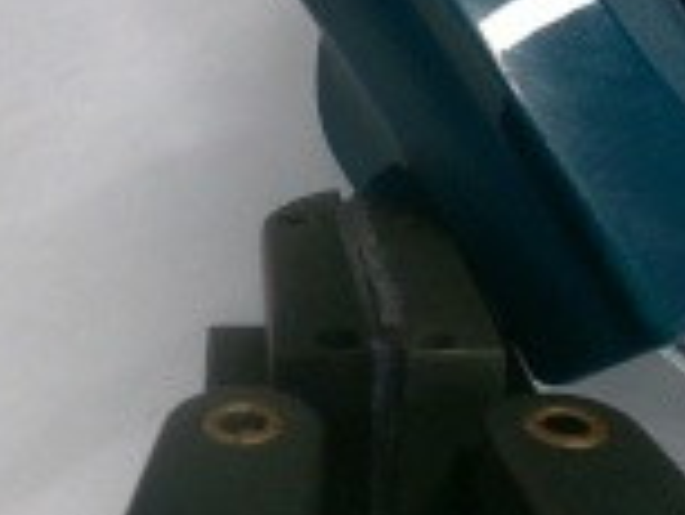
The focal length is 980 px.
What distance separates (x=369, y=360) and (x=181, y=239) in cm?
6.6

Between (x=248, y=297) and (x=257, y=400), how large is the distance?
2.45 inches

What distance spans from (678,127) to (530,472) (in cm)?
3.3

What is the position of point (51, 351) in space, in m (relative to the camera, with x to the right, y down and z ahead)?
(-0.040, 0.013, 0.131)

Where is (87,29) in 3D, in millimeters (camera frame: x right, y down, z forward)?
(-40, -35, 149)

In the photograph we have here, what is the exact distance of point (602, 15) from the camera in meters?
0.09

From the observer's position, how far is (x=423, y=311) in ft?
0.28

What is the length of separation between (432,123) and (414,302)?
0.02 metres

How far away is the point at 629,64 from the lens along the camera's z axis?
0.279ft

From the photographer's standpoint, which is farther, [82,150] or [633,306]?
[82,150]

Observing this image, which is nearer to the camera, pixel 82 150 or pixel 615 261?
pixel 615 261

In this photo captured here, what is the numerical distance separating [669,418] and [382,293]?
78 millimetres

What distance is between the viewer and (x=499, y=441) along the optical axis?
0.246 feet

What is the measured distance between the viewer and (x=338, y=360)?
0.267 ft

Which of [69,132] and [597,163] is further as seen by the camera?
[69,132]

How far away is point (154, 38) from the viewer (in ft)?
0.50

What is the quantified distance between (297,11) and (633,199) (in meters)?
0.09

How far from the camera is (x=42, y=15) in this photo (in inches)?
5.84

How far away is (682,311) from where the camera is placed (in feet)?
0.26

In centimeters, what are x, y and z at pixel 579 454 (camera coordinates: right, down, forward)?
(1.8, 1.5, 7.4)

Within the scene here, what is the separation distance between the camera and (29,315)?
0.433 feet
